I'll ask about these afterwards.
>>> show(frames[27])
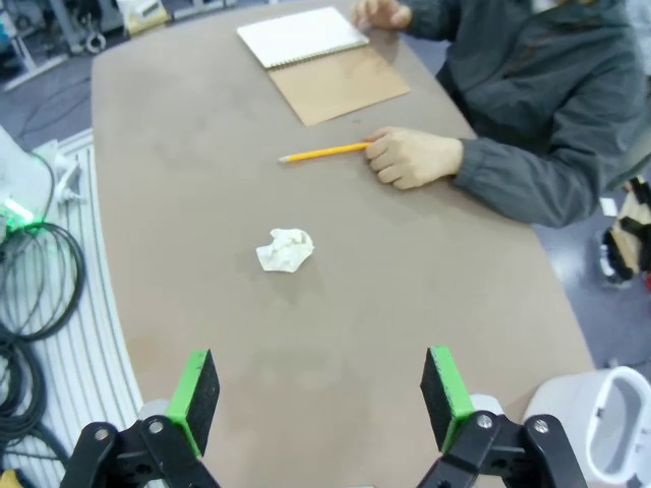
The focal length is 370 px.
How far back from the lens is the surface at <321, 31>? 61.5 centimetres
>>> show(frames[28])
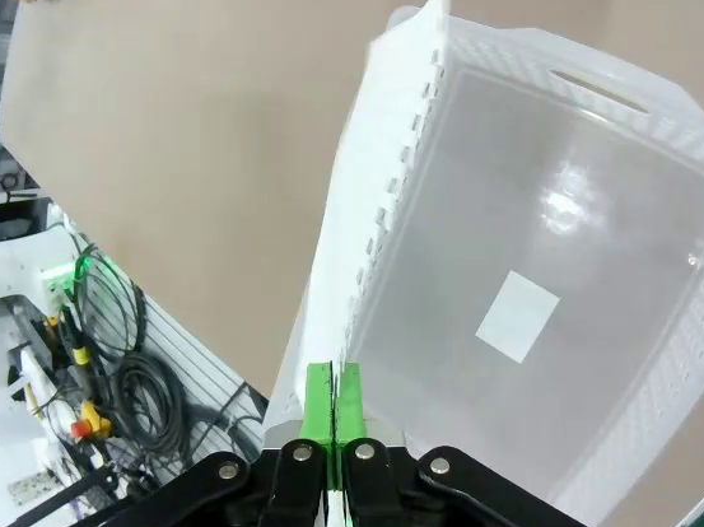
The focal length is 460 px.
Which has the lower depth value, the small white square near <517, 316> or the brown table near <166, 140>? the small white square
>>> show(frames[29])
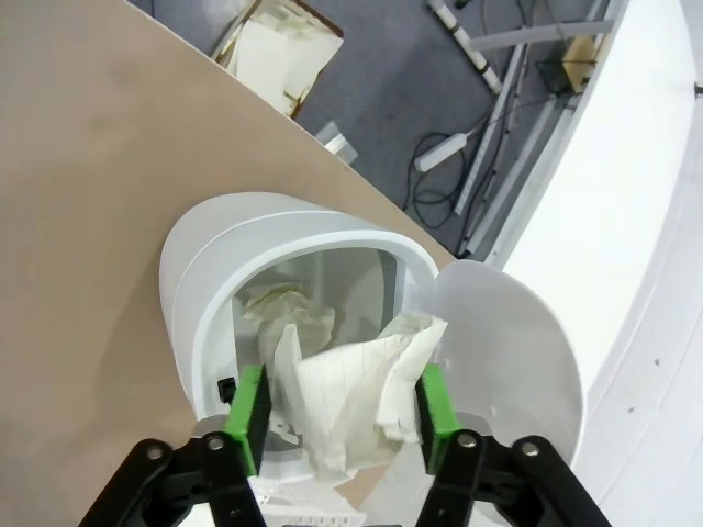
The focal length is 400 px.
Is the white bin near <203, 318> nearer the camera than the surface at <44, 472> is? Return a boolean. true
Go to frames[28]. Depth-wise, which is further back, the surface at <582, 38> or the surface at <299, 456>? the surface at <582, 38>
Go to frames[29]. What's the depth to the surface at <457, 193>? 159.5 centimetres
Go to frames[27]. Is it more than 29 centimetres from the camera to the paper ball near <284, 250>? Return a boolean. true
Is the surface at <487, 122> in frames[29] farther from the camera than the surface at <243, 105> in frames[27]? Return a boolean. true
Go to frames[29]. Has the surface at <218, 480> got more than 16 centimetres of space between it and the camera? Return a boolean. false
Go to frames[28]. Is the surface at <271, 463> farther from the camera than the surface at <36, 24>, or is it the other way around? the surface at <36, 24>
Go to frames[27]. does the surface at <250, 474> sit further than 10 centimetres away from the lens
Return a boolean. true
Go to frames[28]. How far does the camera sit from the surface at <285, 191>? 35.6 centimetres
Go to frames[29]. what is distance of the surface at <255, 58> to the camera 89.7 centimetres
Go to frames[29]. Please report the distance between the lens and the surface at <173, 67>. 21.4 centimetres
